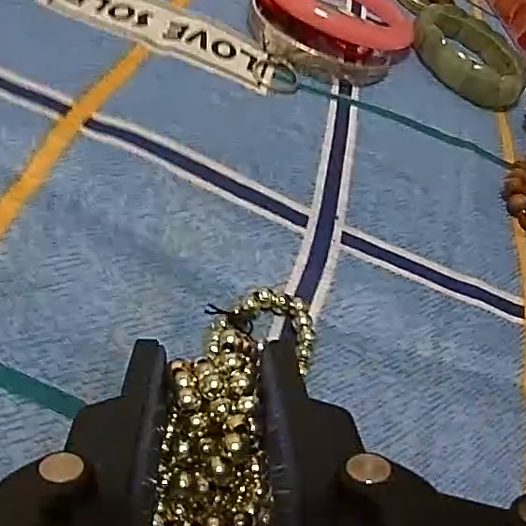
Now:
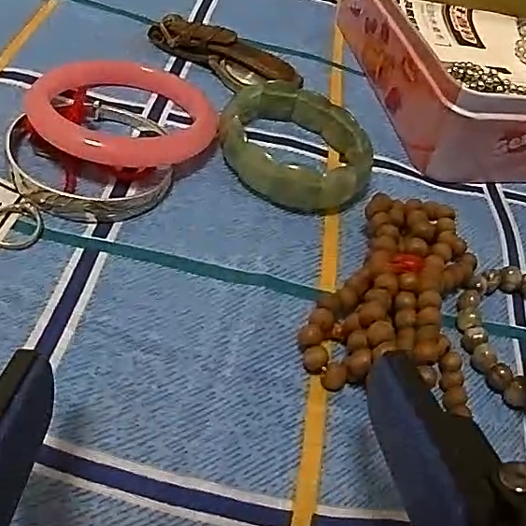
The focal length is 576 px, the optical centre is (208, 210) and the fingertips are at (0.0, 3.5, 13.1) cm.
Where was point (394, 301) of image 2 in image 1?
out of view
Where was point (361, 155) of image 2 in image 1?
[519, 72]
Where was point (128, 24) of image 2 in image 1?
out of view
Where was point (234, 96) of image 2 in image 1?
[420, 11]
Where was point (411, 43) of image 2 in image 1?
out of view
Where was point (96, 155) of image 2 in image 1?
[338, 32]
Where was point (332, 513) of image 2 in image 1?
out of view
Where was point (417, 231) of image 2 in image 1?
out of view
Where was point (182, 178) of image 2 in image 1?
[394, 64]
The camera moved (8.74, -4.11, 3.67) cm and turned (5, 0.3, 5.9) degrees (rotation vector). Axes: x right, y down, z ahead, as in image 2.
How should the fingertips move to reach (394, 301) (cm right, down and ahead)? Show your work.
Match in image 1: out of view, so can't triangulate
Depth ≈ 17.2 cm
Right of the camera ≈ 5.8 cm
Down from the camera ≈ 2.8 cm
From the fingertips = (right, down, depth) - fingertips = (5.8, 2.8, 17.2) - (0.0, 3.5, 13.1) = (5.8, -0.7, 4.1) cm
Between the fingers? no
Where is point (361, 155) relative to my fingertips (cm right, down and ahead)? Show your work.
Match in image 1: (519, 72)
Lens distortion: too large to triangulate
Depth ≈ 22.5 cm
Right of the camera = (x - centre x) × depth / focal length = (361 - 208) × 22.5 / 576 = 6.0 cm
Down from the camera = (y - centre y) × depth / focal length = (155 - 210) × 22.5 / 576 = -2.1 cm
From the fingertips = (right, down, depth) - fingertips = (6.0, -2.1, 22.5) - (0.0, 3.5, 13.1) = (6.0, -5.6, 9.4) cm
Between the fingers? no
